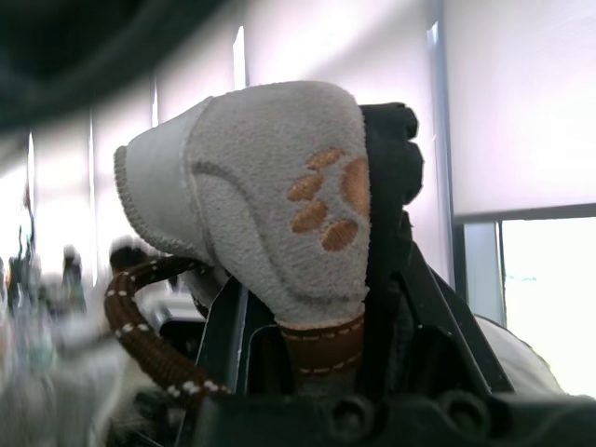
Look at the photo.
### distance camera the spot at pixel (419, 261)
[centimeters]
7.1 centimeters, roughly.

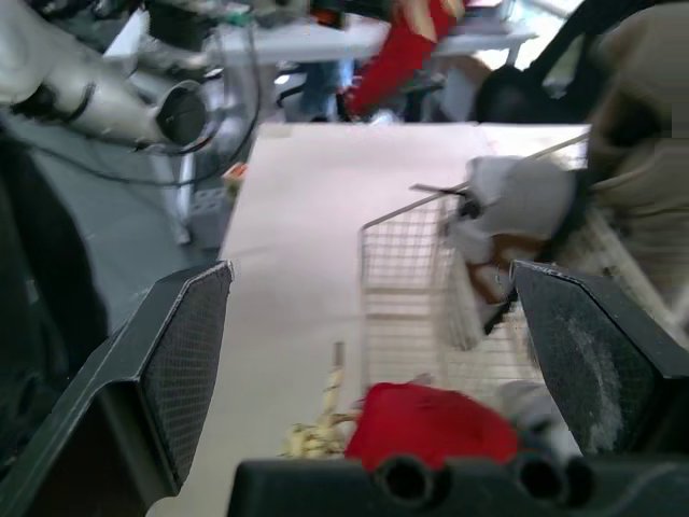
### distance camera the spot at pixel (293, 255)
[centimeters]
49.0 centimeters, roughly.

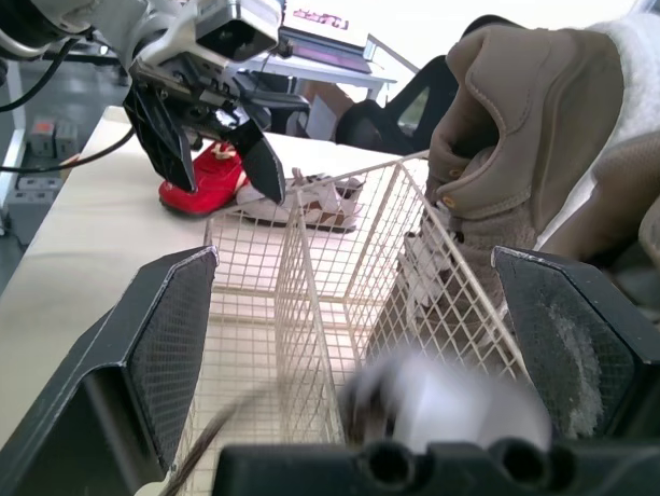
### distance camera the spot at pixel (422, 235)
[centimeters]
28.3 centimeters, roughly.

